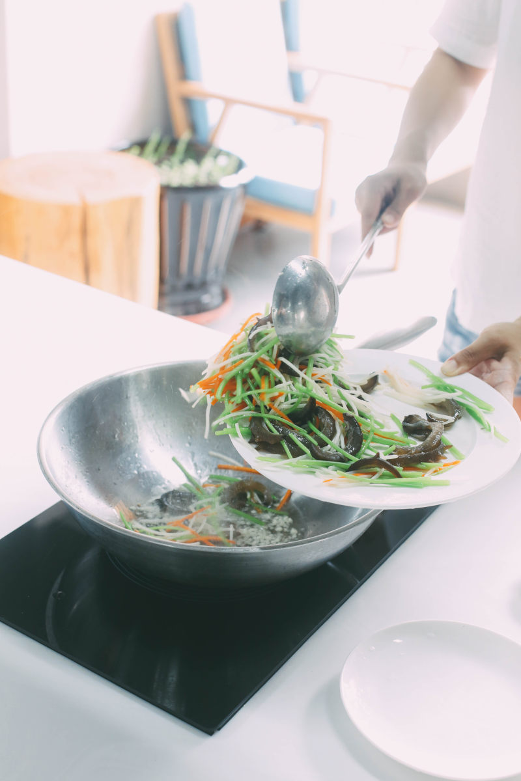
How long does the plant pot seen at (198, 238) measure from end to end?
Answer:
Approx. 43 centimetres
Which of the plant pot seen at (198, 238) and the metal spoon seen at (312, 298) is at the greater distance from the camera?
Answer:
The plant pot
